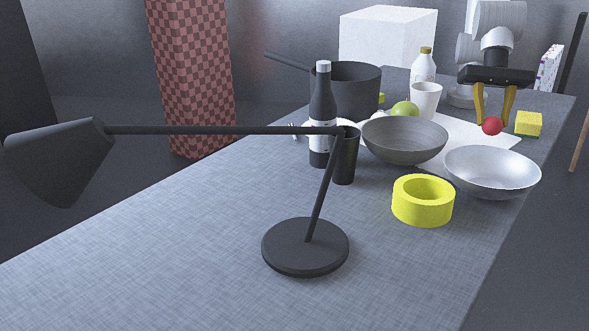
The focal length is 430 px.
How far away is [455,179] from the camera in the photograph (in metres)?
0.813

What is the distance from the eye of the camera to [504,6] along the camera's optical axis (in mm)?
916

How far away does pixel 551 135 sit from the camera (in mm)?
1075

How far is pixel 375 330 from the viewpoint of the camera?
57.0cm

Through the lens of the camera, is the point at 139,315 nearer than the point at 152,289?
Yes

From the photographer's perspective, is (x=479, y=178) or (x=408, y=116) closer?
(x=479, y=178)

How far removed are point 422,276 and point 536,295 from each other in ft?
4.464

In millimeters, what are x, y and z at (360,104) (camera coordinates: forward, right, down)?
(1151, 177, -163)

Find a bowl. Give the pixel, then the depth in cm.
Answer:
(491, 171), 90.2 cm

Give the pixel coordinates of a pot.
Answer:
[346,94]

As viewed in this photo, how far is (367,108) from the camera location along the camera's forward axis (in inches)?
45.99

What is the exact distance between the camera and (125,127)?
1.732 ft

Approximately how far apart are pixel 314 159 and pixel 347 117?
26.3cm

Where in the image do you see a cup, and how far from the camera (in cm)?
[426,98], 112.6 cm

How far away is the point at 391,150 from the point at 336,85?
30.8 cm

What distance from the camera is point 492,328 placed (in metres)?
1.586

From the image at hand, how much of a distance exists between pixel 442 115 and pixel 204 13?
1776 mm

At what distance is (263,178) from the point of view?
92.3cm

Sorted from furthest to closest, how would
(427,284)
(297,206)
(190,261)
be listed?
(297,206), (190,261), (427,284)

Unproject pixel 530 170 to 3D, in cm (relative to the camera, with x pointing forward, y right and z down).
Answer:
(84.5, 46.5, 1.0)
